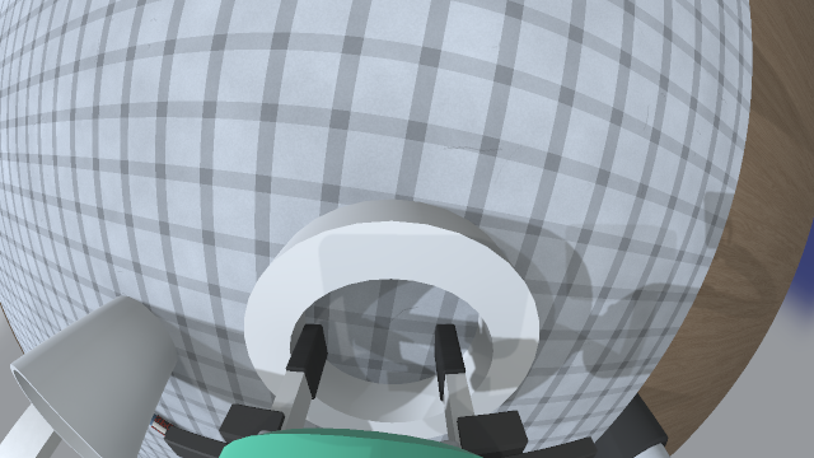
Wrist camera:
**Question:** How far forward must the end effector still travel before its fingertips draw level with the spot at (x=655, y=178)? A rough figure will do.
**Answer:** around 19 millimetres

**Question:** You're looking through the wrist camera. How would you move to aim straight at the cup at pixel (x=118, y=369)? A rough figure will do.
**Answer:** 120 millimetres left and 13 millimetres down

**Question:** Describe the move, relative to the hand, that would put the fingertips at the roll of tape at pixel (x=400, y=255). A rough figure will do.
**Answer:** 8 millimetres right, 38 millimetres up and 7 millimetres back

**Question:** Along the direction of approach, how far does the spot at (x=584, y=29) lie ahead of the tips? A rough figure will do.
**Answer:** around 16 millimetres

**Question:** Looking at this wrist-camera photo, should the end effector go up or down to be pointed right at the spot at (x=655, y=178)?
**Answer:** up

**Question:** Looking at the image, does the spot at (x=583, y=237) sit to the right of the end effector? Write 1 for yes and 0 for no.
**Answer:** 1

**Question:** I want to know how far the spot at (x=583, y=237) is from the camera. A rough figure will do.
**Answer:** around 115 millimetres

